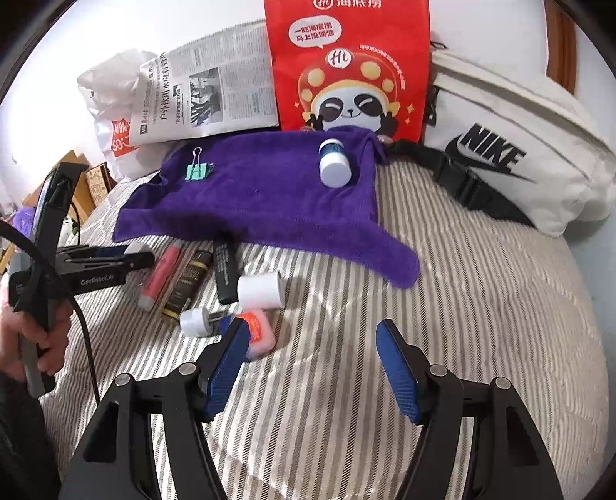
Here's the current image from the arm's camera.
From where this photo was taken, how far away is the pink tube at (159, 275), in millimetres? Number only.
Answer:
204
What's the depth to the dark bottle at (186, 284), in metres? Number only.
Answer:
0.195
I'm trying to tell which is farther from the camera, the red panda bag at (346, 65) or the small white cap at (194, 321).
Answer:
red panda bag
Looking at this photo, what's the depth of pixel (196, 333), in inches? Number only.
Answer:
6.3
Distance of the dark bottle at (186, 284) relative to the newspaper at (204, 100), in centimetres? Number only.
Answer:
32.4
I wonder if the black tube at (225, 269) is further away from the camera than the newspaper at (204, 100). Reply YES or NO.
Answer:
NO
